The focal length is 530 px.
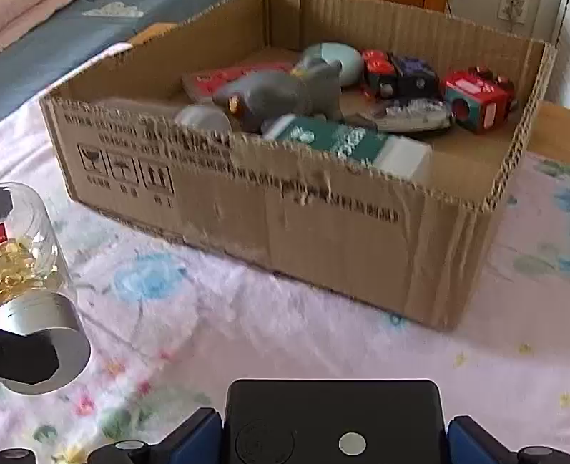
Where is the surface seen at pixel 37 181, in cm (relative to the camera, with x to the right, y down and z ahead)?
(-16.4, -3.7, 32.7)

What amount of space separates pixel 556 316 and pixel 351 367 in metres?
0.105

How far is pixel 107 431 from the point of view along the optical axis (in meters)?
0.196

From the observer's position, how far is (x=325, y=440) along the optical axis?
0.380 feet

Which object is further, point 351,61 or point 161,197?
point 351,61

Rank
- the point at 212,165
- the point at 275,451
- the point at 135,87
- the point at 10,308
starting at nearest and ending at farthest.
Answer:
the point at 275,451, the point at 10,308, the point at 212,165, the point at 135,87

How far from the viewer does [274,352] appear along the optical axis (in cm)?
22.2

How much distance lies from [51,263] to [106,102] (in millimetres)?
117

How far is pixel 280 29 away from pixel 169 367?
304 millimetres

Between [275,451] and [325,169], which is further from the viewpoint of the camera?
[325,169]

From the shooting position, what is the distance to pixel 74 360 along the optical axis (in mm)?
189

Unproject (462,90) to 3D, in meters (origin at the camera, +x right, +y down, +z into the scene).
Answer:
(0.110, -0.092, 0.319)

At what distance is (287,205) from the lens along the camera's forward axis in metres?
0.219

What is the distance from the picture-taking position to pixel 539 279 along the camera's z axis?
248mm

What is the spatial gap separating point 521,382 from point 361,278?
0.082 m

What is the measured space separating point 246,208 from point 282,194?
0.022m

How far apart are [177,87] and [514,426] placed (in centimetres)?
29.4

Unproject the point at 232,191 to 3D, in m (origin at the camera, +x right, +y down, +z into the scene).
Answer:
(-0.023, -0.018, 0.229)

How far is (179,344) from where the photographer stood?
0.227 m

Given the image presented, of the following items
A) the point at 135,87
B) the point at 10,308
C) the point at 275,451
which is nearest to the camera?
the point at 275,451

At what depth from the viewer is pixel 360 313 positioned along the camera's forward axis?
235 millimetres

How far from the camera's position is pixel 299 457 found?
0.113 metres
